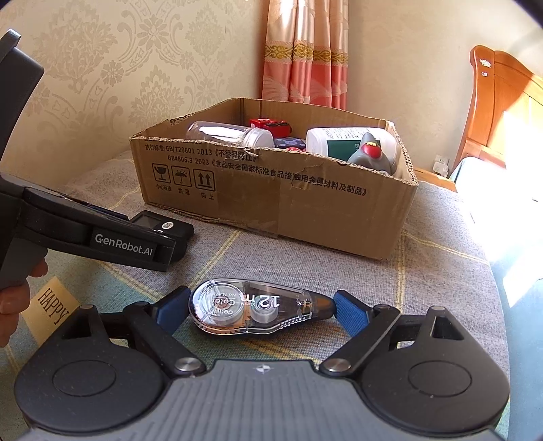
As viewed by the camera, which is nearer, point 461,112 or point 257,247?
point 257,247

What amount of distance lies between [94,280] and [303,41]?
86.3 centimetres

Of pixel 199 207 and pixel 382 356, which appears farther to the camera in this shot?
pixel 199 207

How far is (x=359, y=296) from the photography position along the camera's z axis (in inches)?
6.82

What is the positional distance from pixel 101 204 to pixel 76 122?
0.168 meters

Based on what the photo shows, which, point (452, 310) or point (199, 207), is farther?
point (199, 207)

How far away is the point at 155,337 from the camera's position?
6.6cm

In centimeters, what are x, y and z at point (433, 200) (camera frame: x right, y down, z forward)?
(23.6, -4.5, 29.0)

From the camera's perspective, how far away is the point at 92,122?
1.033 ft

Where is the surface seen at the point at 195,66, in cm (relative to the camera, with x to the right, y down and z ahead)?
(-15.9, -39.3, 48.9)

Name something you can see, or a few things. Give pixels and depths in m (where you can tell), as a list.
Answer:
- clear correction tape dispenser (257, 310)
- box (271, 193): 0.193 m
- white bottle (349, 142): 0.207 m
- grey shark toy (370, 157): 0.172 m

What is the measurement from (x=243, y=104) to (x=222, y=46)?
330 millimetres

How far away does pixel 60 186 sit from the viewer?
0.297 m

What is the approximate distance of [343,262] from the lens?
7.88 inches

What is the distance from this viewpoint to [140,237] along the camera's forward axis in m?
0.113

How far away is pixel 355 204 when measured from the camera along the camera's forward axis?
172mm

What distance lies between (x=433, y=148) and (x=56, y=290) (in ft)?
5.180

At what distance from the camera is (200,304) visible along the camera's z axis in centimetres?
12.1
